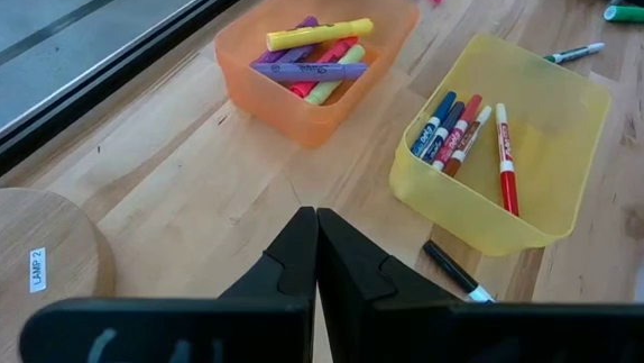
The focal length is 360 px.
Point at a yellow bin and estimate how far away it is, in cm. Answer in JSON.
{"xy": [555, 102], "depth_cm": 34.9}
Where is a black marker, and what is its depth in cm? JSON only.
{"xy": [460, 277], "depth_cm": 27.5}
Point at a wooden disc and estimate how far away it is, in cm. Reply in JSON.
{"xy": [21, 220], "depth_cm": 24.9}
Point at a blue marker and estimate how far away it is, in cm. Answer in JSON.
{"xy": [438, 116], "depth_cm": 35.9}
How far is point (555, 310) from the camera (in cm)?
3.5
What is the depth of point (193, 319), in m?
0.034
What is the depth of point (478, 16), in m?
0.482
